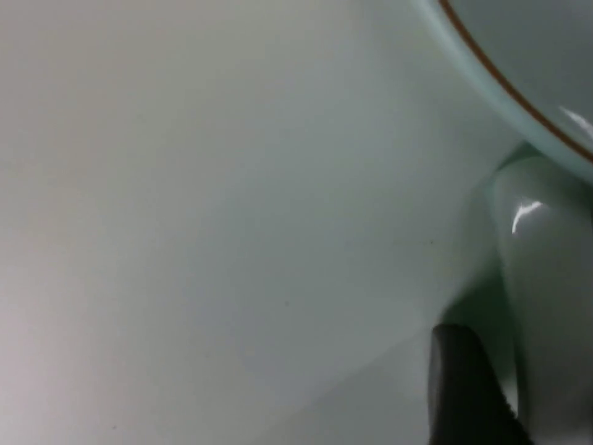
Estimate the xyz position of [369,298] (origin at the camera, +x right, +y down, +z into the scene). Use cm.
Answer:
(1.5, 1.6, 11.5)

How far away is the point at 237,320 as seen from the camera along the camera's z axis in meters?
0.12

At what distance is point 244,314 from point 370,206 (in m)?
0.03

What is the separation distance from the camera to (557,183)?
0.11 m

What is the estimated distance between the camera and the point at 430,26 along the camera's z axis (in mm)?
97

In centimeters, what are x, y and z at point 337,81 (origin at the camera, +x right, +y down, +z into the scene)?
(0.8, -2.7, 10.6)

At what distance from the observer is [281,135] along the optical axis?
0.355ft

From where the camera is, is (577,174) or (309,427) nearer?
(577,174)

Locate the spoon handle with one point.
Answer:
(546, 247)

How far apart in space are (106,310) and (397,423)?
0.217 feet

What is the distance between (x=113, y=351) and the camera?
4.56 inches

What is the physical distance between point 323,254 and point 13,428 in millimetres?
73

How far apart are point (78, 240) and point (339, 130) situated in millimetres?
55

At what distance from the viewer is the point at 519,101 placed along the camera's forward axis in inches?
3.76

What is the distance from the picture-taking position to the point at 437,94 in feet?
0.35

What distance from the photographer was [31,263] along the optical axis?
11.2cm
